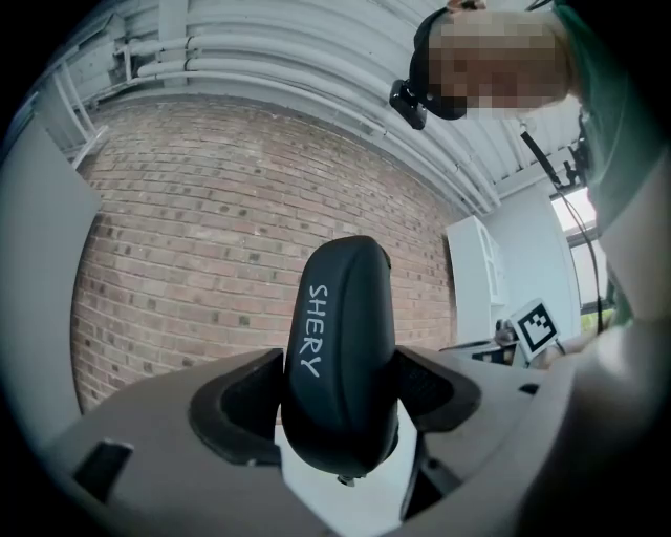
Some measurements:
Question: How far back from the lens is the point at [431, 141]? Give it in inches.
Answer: Approx. 41.2 inches.

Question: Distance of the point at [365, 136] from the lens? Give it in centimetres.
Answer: Approx. 109.4 centimetres.

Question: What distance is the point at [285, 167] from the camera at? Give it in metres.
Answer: Approx. 0.709 metres.

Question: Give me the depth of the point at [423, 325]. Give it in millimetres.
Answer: Approx. 881 millimetres.

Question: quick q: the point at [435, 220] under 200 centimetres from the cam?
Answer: Yes.

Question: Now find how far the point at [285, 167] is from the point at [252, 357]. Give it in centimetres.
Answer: Approx. 87.7 centimetres.

